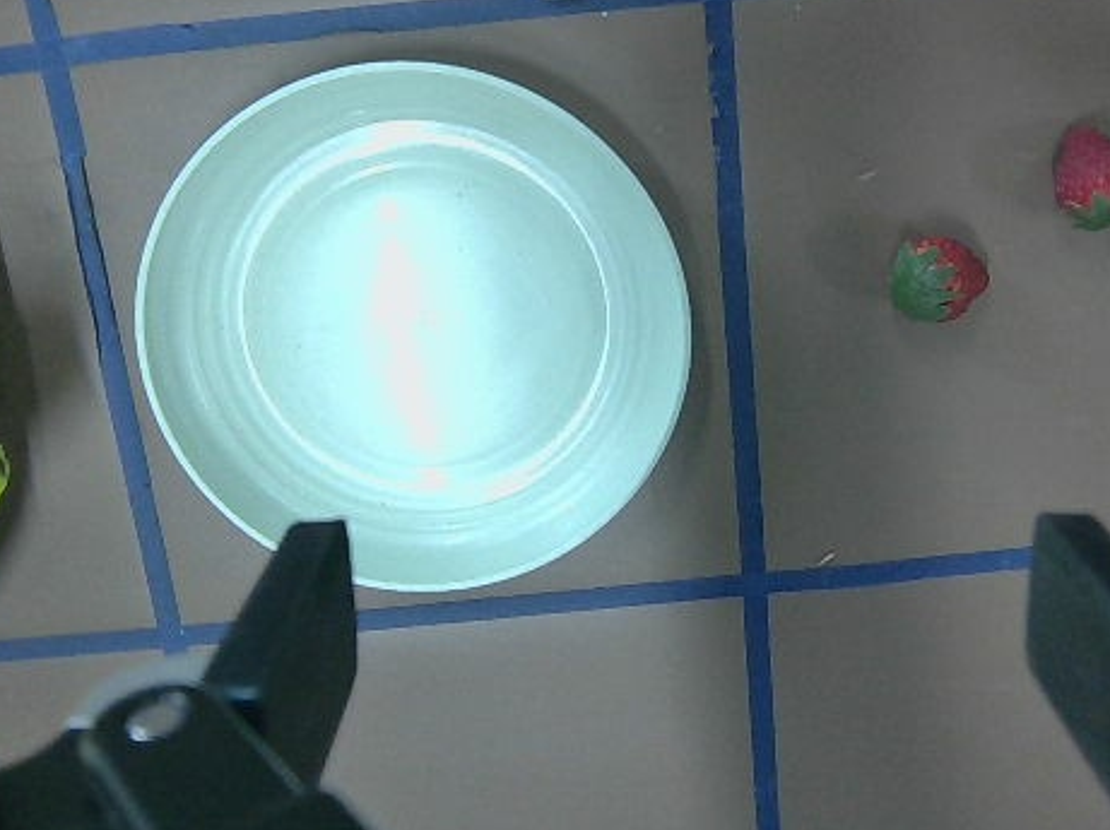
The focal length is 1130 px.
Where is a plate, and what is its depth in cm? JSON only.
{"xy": [415, 313], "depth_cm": 42.0}
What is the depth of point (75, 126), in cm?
40.7
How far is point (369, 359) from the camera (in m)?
0.42
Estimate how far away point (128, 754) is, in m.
0.09
